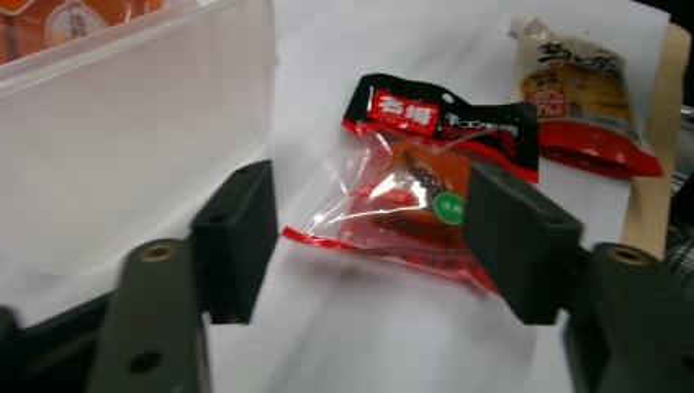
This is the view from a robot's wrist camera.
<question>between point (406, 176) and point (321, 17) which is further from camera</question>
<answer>Point (321, 17)</answer>
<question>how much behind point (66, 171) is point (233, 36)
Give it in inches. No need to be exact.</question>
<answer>1 inch</answer>
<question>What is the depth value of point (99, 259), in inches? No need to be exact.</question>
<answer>6 inches</answer>
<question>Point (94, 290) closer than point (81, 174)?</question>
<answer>Nope</answer>
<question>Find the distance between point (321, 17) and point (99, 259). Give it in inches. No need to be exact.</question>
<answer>10 inches</answer>
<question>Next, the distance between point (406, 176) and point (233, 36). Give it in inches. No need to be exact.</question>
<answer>4 inches</answer>
